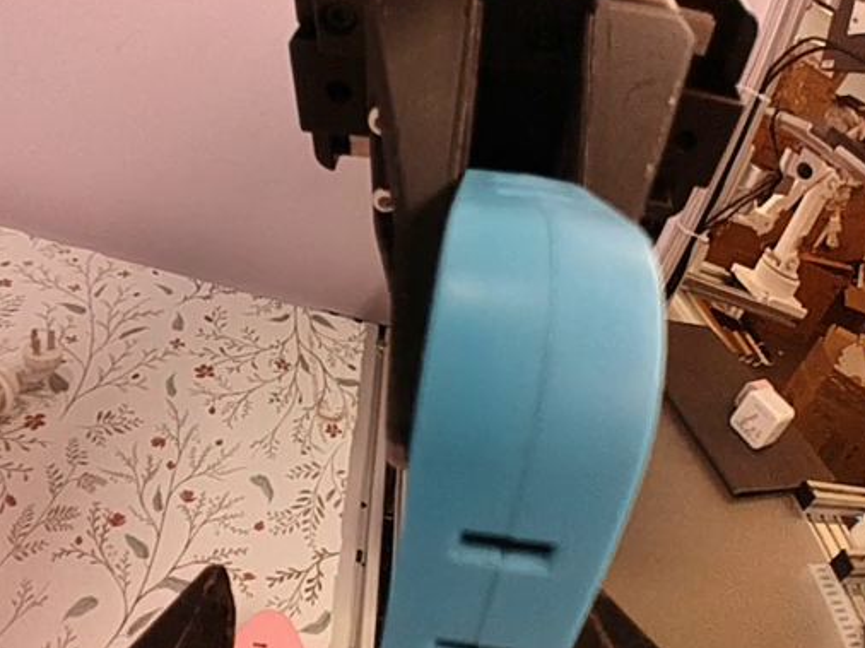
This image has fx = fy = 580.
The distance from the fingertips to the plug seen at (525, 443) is 2.8 in.
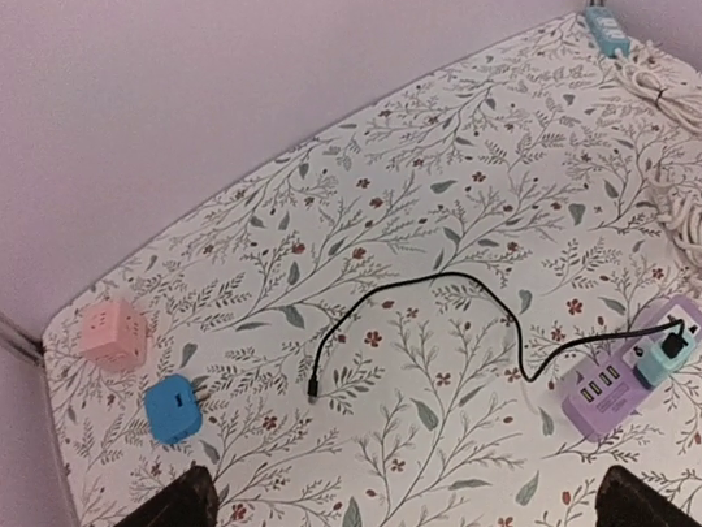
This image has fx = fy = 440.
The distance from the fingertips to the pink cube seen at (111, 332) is 17.3 in.
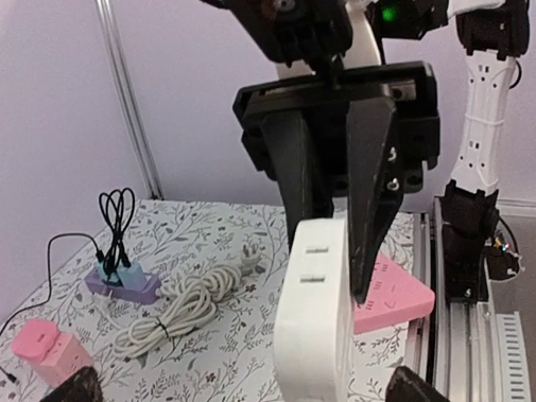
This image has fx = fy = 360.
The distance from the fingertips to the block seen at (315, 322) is 1.2 in.
